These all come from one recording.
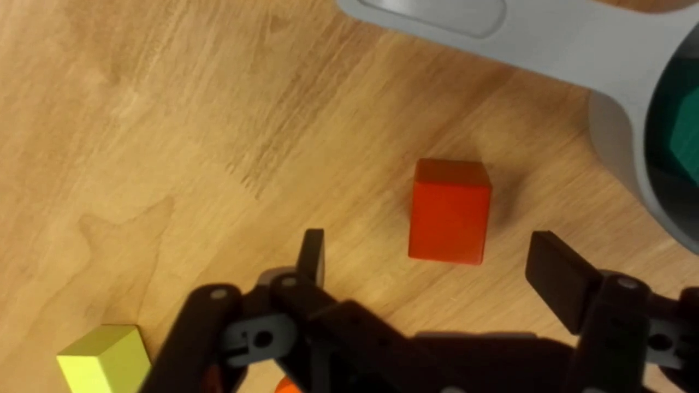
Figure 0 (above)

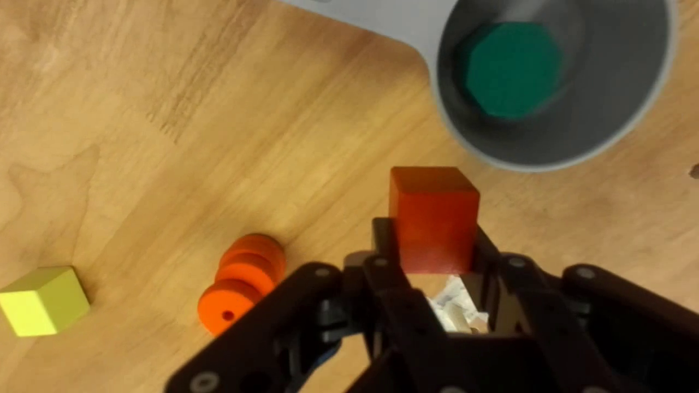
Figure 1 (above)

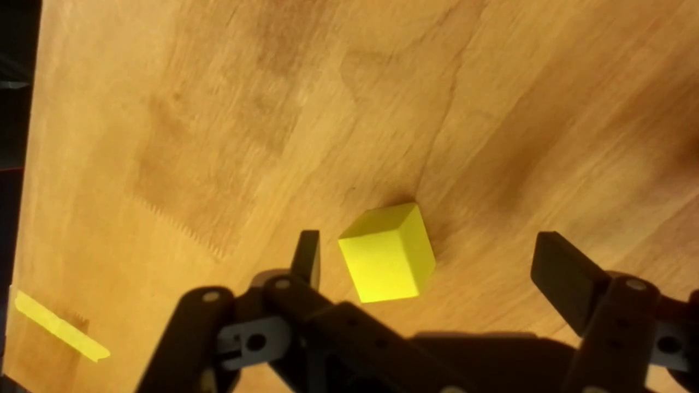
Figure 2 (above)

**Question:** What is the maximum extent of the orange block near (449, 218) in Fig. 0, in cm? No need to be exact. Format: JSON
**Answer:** {"result_cm": 4}

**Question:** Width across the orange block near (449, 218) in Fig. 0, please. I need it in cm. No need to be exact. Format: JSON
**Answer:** {"result_cm": 3}

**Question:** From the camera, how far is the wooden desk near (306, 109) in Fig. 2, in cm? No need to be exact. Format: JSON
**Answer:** {"result_cm": 19}

